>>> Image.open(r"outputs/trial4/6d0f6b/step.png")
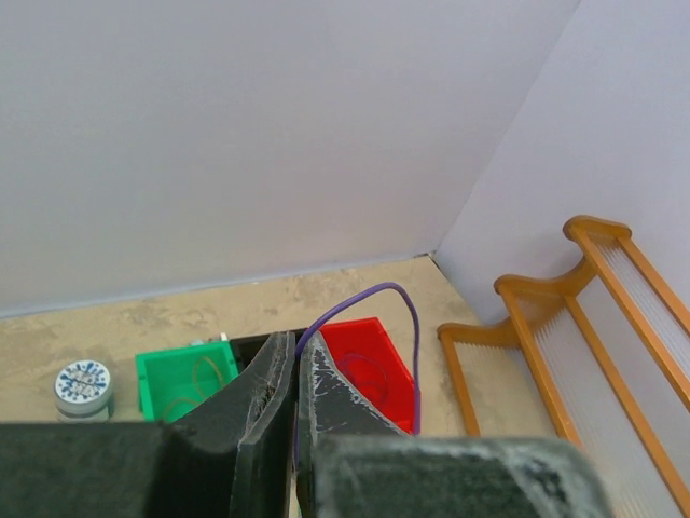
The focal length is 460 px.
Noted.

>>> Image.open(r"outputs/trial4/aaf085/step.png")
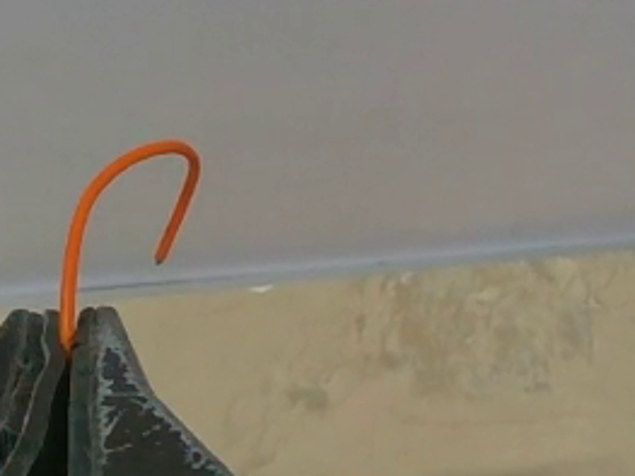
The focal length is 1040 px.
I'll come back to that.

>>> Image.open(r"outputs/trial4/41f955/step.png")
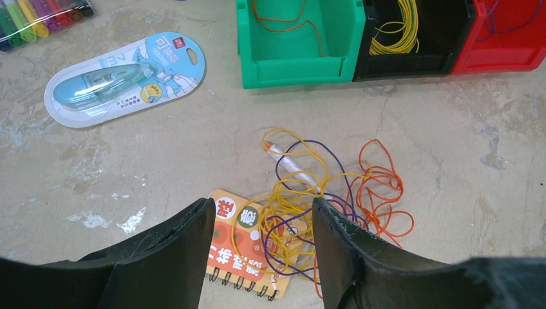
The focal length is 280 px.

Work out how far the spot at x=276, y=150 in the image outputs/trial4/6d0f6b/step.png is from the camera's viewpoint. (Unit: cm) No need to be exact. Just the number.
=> 65
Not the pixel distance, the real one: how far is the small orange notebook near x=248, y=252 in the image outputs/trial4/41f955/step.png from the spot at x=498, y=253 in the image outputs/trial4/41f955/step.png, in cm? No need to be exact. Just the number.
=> 29
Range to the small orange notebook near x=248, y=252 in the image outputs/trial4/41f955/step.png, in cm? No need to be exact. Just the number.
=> 28
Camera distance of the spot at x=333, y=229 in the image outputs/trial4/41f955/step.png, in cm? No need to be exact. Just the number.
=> 10
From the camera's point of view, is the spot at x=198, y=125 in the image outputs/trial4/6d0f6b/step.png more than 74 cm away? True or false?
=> false
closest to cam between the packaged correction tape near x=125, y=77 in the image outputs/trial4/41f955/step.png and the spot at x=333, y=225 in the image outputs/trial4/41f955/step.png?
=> spot at x=333, y=225 in the image outputs/trial4/41f955/step.png
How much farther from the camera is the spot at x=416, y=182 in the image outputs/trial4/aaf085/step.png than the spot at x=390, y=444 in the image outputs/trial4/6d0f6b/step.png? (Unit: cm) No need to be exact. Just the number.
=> 54
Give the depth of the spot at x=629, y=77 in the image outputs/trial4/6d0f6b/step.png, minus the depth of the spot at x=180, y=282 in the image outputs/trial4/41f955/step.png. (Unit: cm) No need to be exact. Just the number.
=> 59
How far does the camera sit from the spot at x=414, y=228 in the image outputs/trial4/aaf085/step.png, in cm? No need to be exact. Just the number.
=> 62
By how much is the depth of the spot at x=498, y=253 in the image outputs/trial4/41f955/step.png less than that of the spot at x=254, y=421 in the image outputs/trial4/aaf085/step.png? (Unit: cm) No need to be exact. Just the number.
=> 22
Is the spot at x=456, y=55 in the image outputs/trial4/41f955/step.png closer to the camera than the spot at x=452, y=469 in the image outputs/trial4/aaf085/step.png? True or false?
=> true
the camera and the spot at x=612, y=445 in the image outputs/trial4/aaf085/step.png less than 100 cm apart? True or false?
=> true
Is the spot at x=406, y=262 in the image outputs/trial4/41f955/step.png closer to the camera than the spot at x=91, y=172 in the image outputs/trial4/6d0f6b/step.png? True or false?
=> true
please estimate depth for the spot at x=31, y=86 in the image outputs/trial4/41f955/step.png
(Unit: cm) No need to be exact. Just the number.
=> 29
